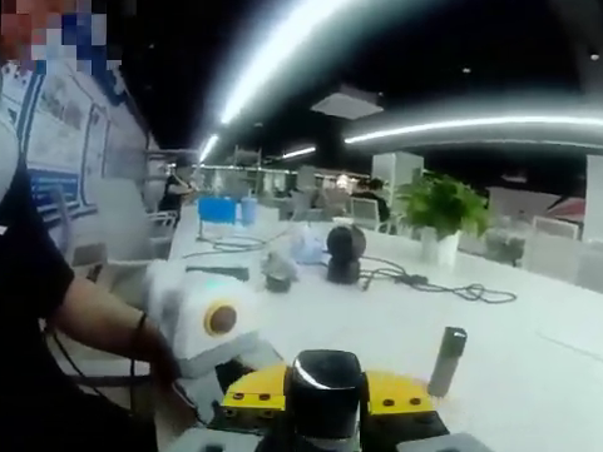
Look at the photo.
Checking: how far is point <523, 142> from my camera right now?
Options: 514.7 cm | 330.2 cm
330.2 cm
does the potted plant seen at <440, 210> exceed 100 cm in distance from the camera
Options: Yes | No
No
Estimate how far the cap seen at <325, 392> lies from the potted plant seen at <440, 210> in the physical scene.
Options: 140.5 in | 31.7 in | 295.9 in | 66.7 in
31.7 in
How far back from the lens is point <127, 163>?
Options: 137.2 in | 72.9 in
137.2 in
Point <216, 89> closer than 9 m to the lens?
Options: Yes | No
Yes
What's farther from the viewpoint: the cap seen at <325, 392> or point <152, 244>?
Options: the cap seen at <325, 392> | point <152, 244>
point <152, 244>
